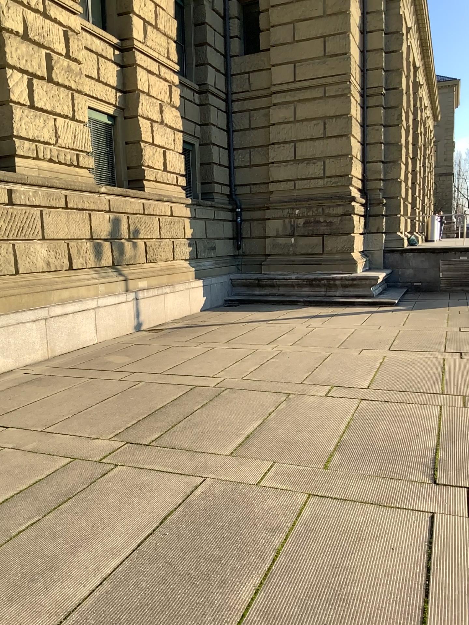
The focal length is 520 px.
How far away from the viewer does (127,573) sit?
8.44 feet

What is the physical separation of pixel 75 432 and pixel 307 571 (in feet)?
8.45

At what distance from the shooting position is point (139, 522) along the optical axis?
10.00 feet

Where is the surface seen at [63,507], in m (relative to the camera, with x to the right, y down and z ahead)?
(-1.07, 1.27, 3.25)

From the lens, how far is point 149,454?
4027 millimetres

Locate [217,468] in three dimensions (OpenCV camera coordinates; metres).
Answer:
(-0.12, 1.18, 3.75)

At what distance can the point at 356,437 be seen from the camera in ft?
13.8

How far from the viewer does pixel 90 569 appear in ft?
8.63

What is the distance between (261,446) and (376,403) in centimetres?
141

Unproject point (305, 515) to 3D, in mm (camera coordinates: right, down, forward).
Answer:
(424, 1238, 3055)

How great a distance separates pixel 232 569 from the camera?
2.58 meters

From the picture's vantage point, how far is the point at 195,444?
4199 millimetres

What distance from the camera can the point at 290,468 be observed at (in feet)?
12.1

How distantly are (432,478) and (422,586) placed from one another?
3.70 ft

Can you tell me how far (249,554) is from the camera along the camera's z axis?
8.82 ft
